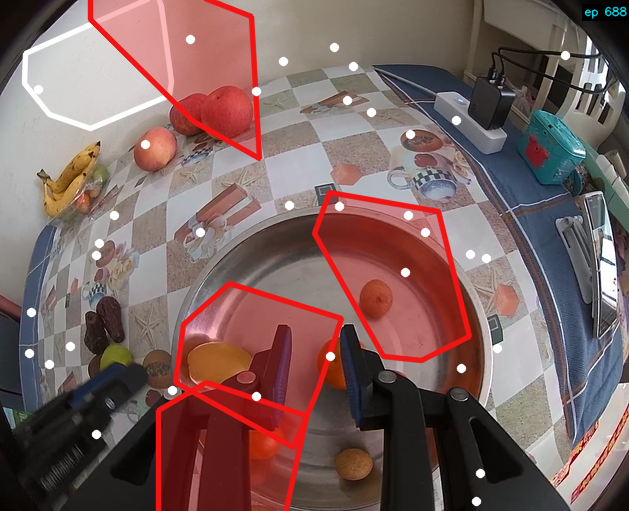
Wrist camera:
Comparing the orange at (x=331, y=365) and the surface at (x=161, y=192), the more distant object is the surface at (x=161, y=192).
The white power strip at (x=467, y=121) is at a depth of 9 inches.
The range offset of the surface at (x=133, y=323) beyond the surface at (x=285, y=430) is 2 inches.
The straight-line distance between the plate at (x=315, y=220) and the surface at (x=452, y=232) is 5 inches.
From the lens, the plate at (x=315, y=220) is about 7 inches away.
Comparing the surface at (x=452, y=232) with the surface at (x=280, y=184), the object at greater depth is the surface at (x=280, y=184).
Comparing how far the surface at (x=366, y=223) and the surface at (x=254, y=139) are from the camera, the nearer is the surface at (x=366, y=223).
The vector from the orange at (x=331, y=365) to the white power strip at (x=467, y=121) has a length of 13 inches.
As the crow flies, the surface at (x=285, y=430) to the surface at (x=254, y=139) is 12 inches.
